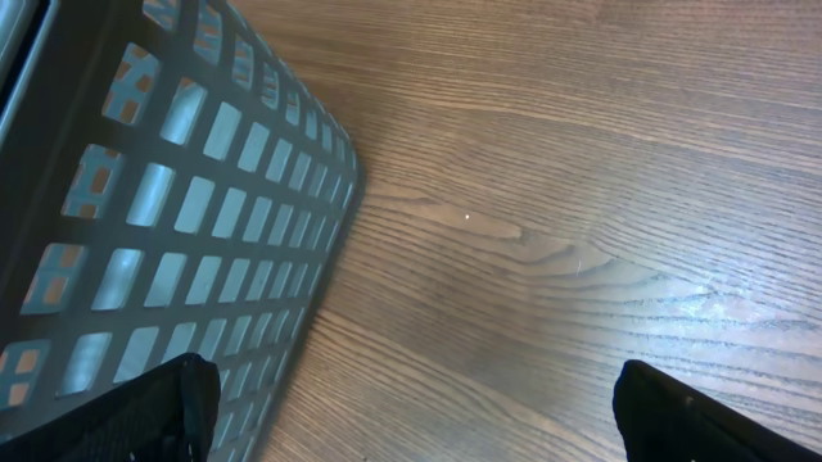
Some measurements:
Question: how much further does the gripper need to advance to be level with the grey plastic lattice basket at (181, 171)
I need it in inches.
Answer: ~3.9 inches.

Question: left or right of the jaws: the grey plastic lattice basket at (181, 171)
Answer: Left.

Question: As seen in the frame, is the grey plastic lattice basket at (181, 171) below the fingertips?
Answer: No.

